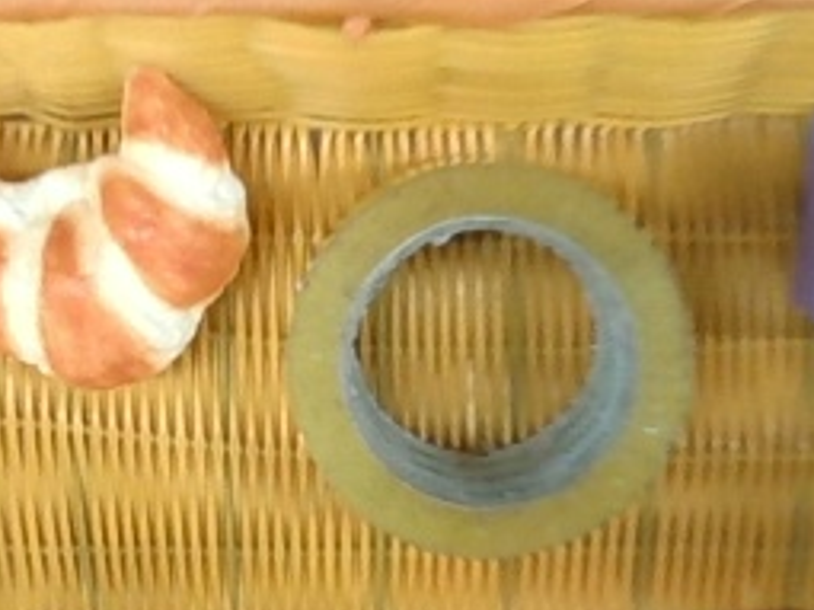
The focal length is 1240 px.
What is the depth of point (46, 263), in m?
0.339
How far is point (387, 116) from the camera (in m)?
0.371
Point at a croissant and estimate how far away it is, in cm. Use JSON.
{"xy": [84, 269], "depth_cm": 33.7}
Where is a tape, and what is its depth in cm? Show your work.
Position in the image: (515, 499)
Edges: (288, 360), (691, 360)
Size in the image = 691 − 288 = 403 px
Real size ≈ 11.1 cm
Depth = focal length × real size ÷ size in the image = 1240 × 11.1 ÷ 403 = 34.2 cm
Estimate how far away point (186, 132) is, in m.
0.339
